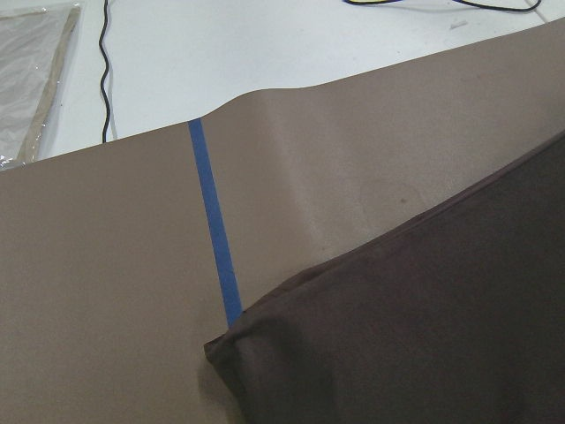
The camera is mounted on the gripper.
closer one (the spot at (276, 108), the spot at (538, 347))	the spot at (538, 347)
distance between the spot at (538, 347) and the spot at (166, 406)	20.1 centimetres
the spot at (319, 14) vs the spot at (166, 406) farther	the spot at (319, 14)
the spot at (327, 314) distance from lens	23.1 centimetres
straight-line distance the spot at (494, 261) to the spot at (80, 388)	24.9 centimetres
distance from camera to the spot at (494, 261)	24.0 centimetres
